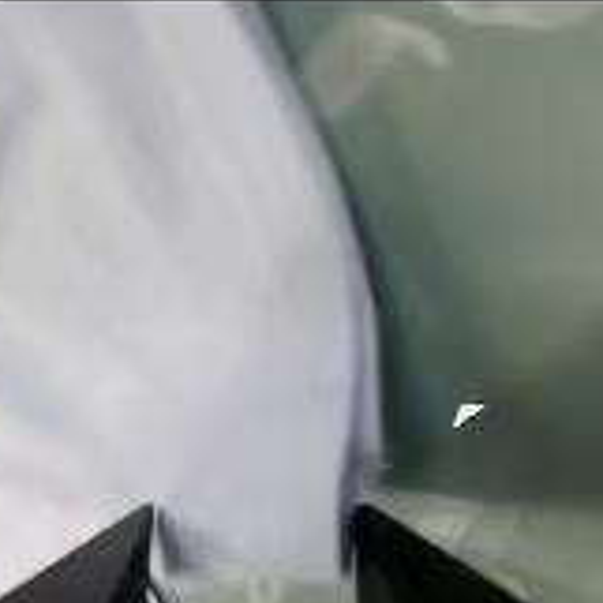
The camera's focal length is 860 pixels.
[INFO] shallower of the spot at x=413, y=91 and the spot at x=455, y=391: spot at x=413, y=91
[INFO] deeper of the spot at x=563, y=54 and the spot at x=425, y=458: spot at x=425, y=458
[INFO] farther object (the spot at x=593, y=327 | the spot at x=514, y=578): spot at x=514, y=578
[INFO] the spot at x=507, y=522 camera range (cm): 15.9
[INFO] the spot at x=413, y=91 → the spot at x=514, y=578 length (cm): 9.6
